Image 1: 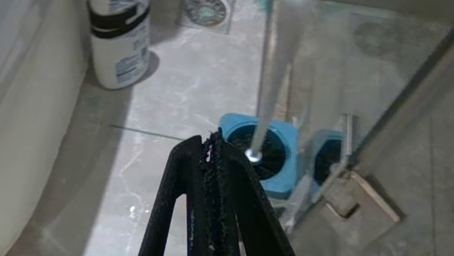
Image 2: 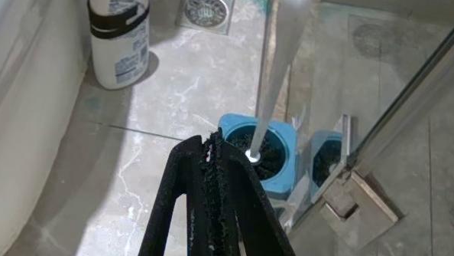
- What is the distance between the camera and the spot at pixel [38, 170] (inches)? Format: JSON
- {"value_in": 26.8}
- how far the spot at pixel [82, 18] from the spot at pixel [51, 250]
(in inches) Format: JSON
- {"value_in": 13.5}
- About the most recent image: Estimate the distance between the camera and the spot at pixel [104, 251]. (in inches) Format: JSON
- {"value_in": 26.2}
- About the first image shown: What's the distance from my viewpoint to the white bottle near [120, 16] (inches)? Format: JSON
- {"value_in": 26.2}
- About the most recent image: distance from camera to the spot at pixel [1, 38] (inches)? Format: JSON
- {"value_in": 14.9}
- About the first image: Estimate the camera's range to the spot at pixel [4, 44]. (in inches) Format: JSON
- {"value_in": 15.6}
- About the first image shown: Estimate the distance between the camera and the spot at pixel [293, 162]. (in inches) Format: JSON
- {"value_in": 23.1}
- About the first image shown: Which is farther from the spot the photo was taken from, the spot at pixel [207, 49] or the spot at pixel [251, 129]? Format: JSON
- {"value": "spot at pixel [207, 49]"}
